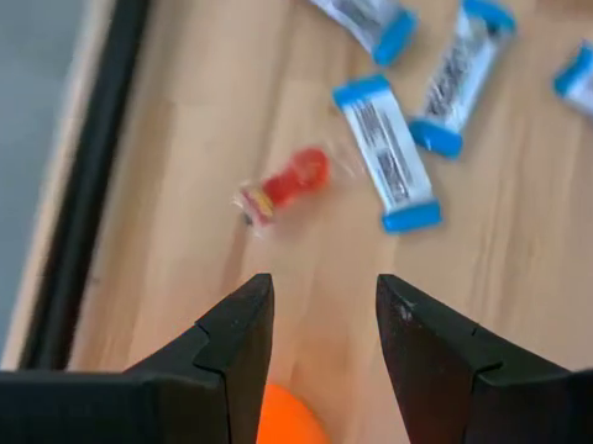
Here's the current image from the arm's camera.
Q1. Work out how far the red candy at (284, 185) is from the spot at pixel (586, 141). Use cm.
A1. 17.8 cm

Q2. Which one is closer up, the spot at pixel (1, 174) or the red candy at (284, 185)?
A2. the red candy at (284, 185)

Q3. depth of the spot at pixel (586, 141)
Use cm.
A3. 23.4 cm

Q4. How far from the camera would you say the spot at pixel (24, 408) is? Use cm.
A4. 3.5 cm

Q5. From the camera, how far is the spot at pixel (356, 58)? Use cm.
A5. 24.9 cm

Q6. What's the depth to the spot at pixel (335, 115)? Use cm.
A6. 24.7 cm

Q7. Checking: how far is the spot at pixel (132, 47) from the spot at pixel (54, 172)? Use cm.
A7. 9.5 cm

